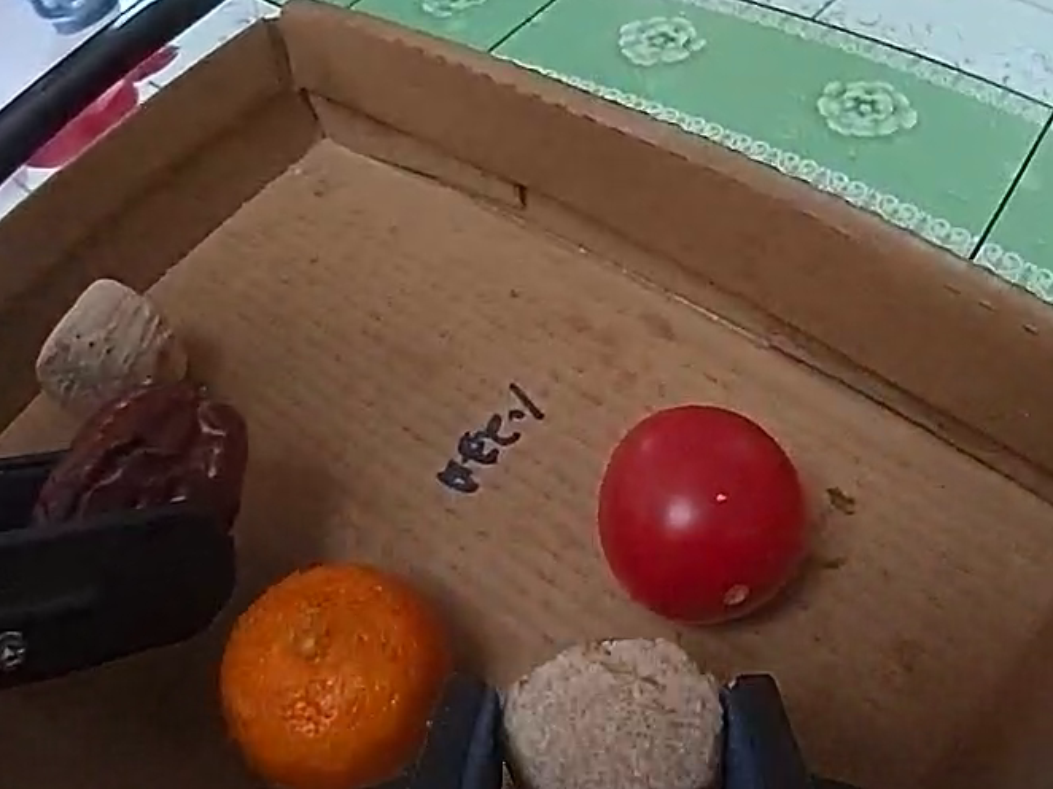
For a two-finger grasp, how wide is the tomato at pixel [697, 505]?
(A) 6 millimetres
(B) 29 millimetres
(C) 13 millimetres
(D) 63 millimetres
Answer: (B)
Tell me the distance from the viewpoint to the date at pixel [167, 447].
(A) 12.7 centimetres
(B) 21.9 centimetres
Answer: (A)
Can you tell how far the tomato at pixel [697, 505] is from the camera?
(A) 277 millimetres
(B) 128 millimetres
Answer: (B)
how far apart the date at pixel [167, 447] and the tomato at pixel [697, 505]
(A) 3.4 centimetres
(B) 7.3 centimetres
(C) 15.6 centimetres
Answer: (B)
